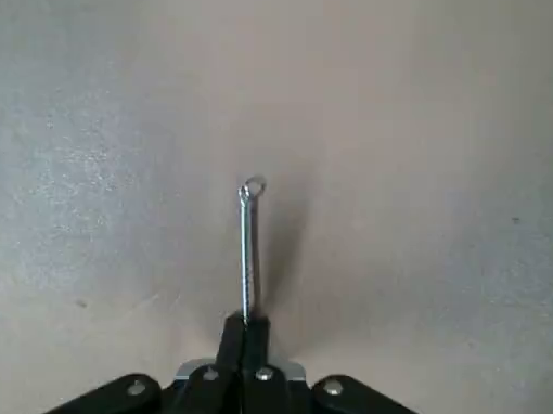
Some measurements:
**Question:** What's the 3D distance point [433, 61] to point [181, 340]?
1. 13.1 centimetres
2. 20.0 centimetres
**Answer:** 1. 13.1 centimetres

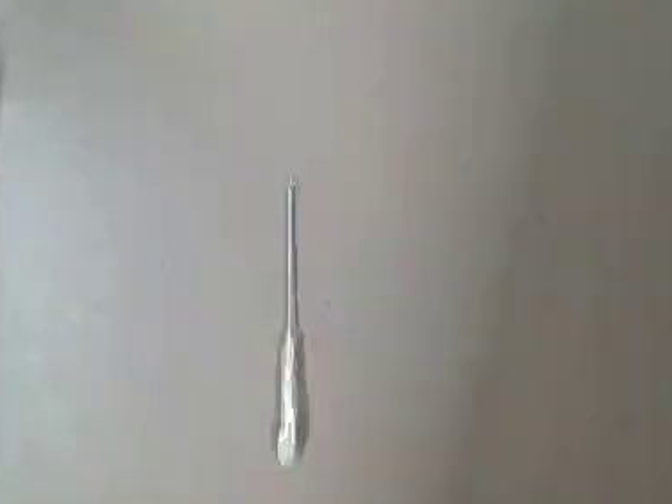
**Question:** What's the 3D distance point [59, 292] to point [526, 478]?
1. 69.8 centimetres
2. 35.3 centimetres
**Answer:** 2. 35.3 centimetres

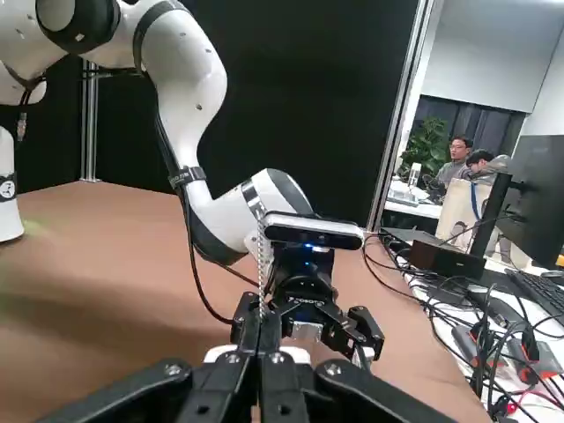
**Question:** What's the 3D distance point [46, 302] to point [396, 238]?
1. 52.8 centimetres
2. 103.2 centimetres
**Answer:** 2. 103.2 centimetres

